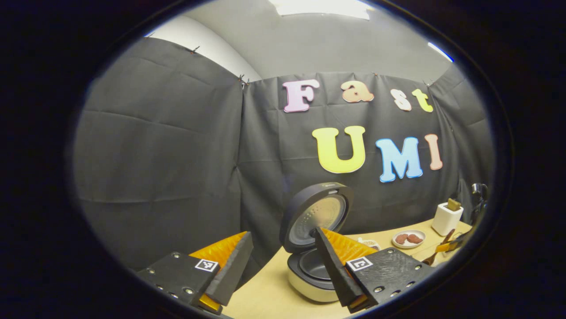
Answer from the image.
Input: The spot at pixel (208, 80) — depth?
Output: That's 0.755 m.
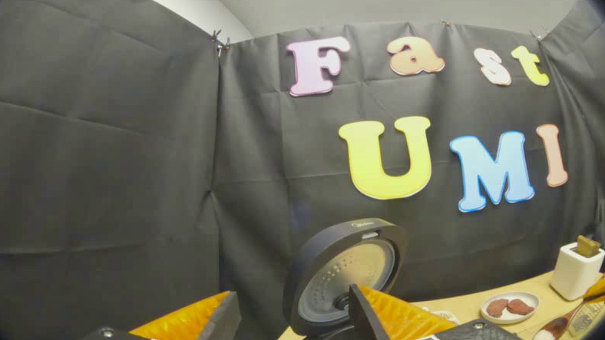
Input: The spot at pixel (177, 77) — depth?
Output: That's 0.867 m.
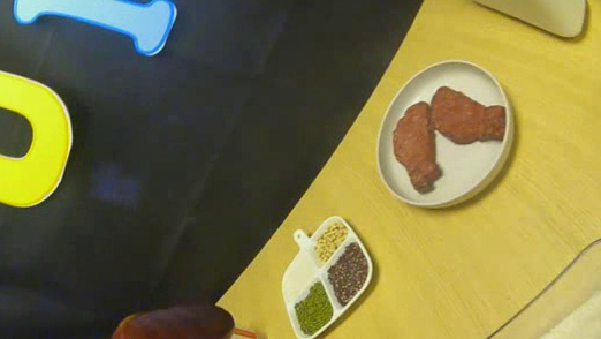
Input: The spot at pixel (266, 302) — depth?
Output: That's 0.627 m.
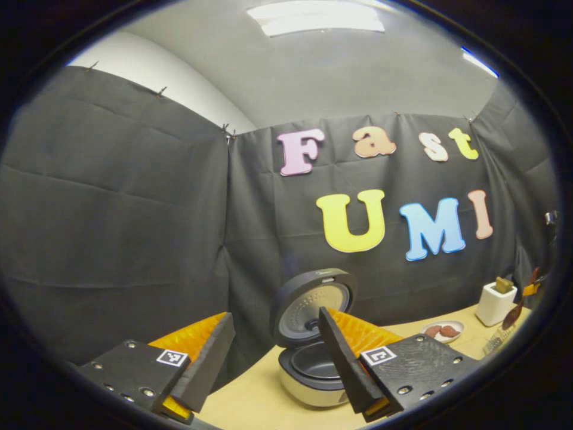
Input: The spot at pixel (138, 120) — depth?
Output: That's 0.598 m.
